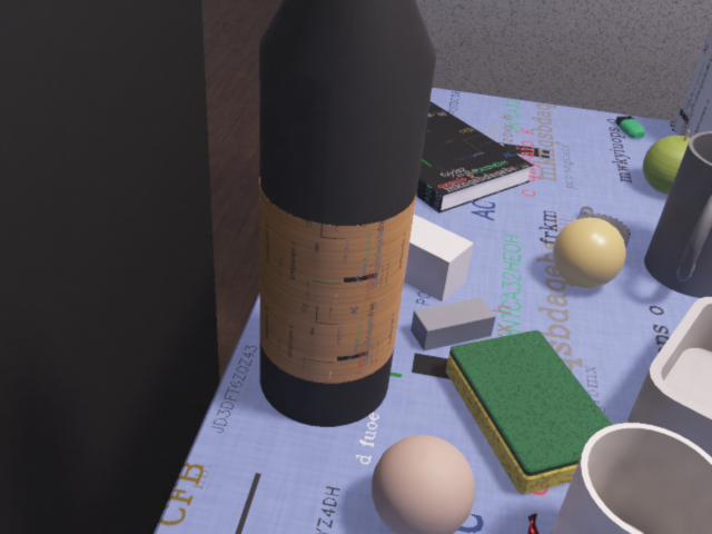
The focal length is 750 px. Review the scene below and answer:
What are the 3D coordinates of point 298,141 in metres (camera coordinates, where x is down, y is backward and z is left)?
(-0.060, -0.364, 0.028)

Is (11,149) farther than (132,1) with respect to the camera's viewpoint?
No

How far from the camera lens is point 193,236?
1028 mm

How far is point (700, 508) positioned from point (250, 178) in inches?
78.94

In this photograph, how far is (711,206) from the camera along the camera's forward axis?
55.0cm

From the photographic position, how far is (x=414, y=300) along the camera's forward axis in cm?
58.8

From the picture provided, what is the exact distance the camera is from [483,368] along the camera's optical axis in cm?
49.9

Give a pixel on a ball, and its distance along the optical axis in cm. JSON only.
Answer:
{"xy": [423, 486], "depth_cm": 38.8}

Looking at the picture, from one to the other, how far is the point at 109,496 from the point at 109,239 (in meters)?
0.32

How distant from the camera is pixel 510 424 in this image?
1.515 ft

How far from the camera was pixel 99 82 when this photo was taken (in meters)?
0.68

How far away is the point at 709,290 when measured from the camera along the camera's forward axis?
2.014 feet

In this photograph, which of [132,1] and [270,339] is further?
[132,1]

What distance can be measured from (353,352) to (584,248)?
23.5 cm

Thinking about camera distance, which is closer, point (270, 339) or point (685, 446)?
point (685, 446)

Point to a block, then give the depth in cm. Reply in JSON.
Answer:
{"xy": [436, 259], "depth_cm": 57.3}

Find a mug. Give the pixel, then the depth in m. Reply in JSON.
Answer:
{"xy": [682, 223], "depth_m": 0.597}

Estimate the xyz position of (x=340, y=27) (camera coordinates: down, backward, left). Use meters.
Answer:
(-0.107, -0.336, 0.007)

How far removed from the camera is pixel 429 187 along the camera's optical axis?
2.267 feet

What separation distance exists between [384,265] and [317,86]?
11.3 centimetres
